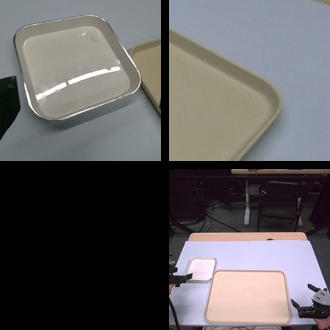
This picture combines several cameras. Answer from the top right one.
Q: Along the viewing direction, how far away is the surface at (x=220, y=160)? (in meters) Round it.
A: It's about 0.24m away.
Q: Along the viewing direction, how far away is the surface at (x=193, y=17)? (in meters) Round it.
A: It's about 0.40m away.
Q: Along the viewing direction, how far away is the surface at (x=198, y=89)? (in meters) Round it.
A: It's about 0.29m away.
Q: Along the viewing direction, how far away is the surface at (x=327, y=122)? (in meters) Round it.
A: It's about 0.30m away.
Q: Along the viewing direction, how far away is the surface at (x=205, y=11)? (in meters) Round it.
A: It's about 0.42m away.
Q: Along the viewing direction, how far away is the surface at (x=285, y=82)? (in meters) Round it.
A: It's about 0.34m away.
